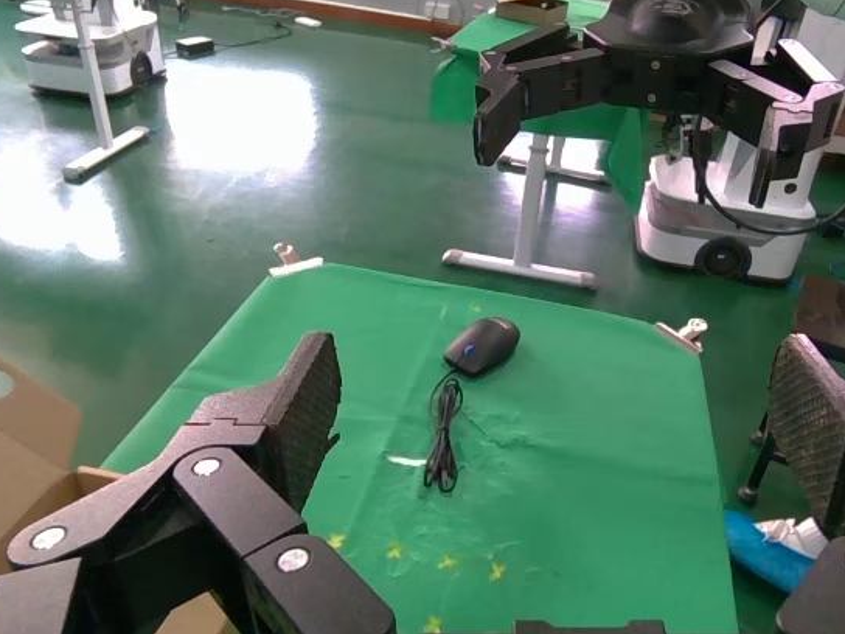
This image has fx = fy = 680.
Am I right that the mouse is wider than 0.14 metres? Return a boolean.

false

